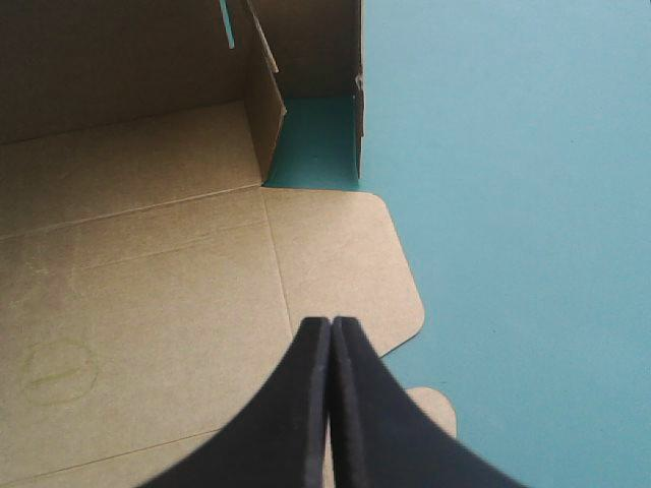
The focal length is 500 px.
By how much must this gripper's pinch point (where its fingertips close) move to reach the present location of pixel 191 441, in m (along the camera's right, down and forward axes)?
(-0.087, 0.111, 0.206)

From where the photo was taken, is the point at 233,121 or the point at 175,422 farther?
the point at 233,121

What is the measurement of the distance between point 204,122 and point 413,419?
401mm

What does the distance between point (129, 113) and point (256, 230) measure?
14.9cm

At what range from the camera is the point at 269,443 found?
69 mm

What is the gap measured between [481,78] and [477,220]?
154 mm

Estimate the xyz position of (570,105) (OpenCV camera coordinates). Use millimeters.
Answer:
(223, -104, 459)

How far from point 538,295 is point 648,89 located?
243 mm

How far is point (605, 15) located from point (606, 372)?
0.367 m

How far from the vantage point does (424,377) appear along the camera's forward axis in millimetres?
347

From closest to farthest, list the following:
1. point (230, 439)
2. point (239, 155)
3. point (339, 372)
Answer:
point (230, 439) → point (339, 372) → point (239, 155)

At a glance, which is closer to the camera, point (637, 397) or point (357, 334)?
point (357, 334)

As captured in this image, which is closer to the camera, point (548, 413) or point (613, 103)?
point (548, 413)

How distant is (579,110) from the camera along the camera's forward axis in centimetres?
45.6

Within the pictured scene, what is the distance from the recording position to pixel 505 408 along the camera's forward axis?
1.103ft

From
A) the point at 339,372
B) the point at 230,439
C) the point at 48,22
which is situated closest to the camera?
the point at 230,439

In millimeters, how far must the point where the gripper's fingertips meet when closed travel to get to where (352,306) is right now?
253

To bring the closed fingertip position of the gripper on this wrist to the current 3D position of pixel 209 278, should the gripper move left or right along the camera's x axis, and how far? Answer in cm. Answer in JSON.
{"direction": "left", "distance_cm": 8.9}

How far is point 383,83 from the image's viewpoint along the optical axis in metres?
0.477

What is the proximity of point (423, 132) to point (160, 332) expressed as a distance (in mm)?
275

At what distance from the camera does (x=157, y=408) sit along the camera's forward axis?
339mm

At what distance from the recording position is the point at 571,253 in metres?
0.389

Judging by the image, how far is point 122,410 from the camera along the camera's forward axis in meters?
0.338

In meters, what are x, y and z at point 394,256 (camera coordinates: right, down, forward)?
(0.054, 0.028, 0.391)

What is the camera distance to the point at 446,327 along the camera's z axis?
36.3 centimetres

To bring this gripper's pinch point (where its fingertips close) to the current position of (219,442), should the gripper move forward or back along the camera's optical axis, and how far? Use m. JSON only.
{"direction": "back", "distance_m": 0.053}

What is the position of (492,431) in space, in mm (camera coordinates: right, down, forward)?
(109, 137, 329)
